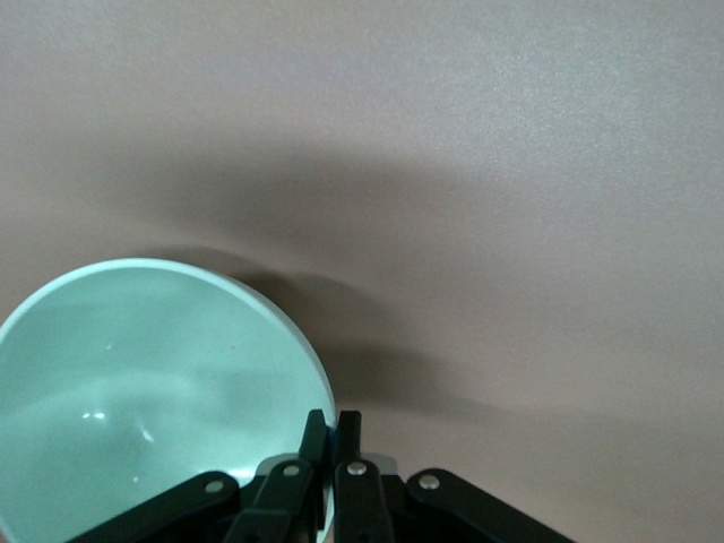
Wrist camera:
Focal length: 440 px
What distance separates the point at <231, 123> from the camera? Answer in centimetres.
Answer: Along the camera's viewing axis, the point at <231, 123> is 16.6 cm out.
What distance separates the round matte pale sage-green bowl near <147, 384> from the camera? Answer in centimetres.
Answer: Along the camera's viewing axis, the round matte pale sage-green bowl near <147, 384> is 19.8 cm out.
What distance separates the point at <15, 283> from the camera? Answer in centimetres.
Answer: Along the camera's viewing axis, the point at <15, 283> is 19.9 cm out.
